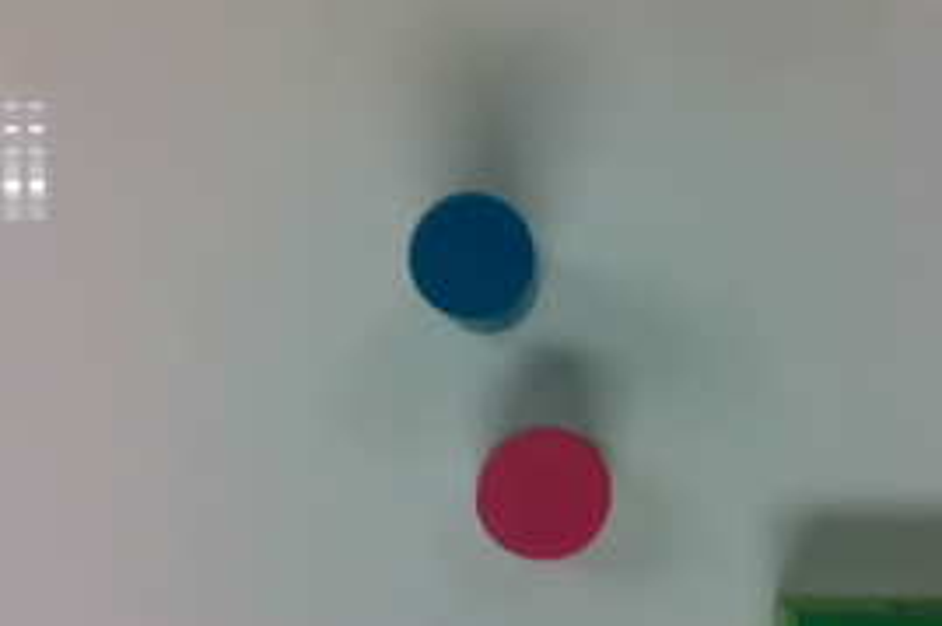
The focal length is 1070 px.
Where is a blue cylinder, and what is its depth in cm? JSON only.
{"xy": [474, 260], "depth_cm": 24.2}
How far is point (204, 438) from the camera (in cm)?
30.1
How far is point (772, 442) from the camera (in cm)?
30.2
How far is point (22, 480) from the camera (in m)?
0.301
